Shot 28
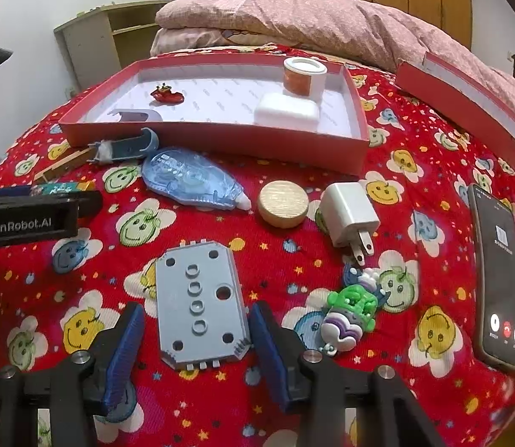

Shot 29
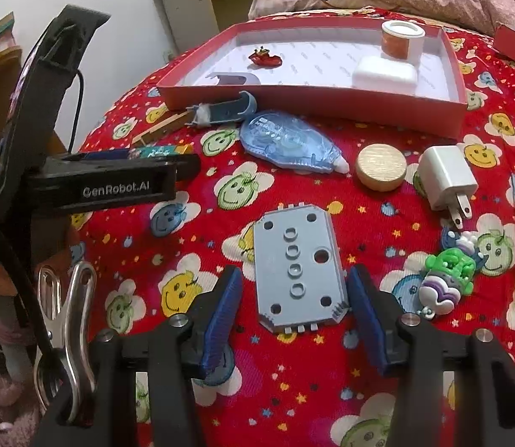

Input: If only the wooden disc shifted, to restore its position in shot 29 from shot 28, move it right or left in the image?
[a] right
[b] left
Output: [a]
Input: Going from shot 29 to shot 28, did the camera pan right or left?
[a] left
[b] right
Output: [b]
